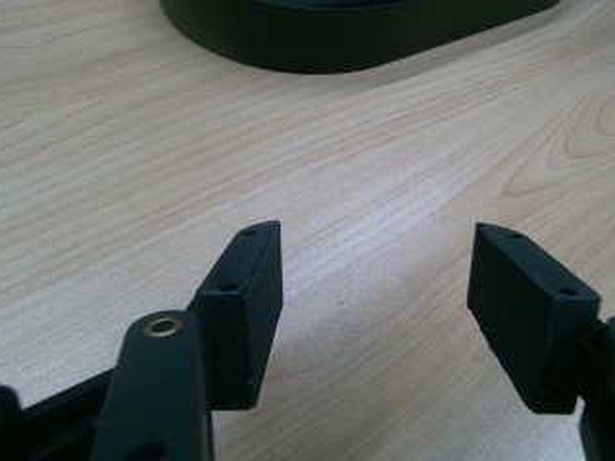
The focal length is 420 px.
Question: Tell me the distance between the spot at pixel column 489, row 410 and the spot at pixel column 412, row 218.
A: 5 inches
B: 3 inches
Answer: B

Question: Tell me the distance between the spot at pixel column 202, row 227 and the spot at pixel column 85, row 33.
A: 9 inches
B: 5 inches
Answer: B

Question: Tell me the distance between the spot at pixel column 137, row 108 and the spot at pixel column 139, row 413.
A: 6 inches
B: 10 inches
C: 3 inches
D: 17 inches
Answer: A

Question: Who's closer to the camera, the spot at pixel column 202, row 227 or the spot at pixel column 139, row 413?
A: the spot at pixel column 202, row 227
B: the spot at pixel column 139, row 413
Answer: B

Question: camera to the spot at pixel column 91, row 81 distance pls
A: 12 inches
B: 7 inches
C: 4 inches
D: 19 inches
Answer: B

Question: Find the distance between the spot at pixel column 489, row 410 and the camera.
A: 6 inches
B: 4 inches
Answer: B

Question: Say the depth of the spot at pixel column 85, row 33.
A: 15 inches
B: 8 inches
Answer: B

Question: Which is more close to camera, the spot at pixel column 137, row 108 or the spot at pixel column 412, row 218?
A: the spot at pixel column 137, row 108
B: the spot at pixel column 412, row 218
Answer: B

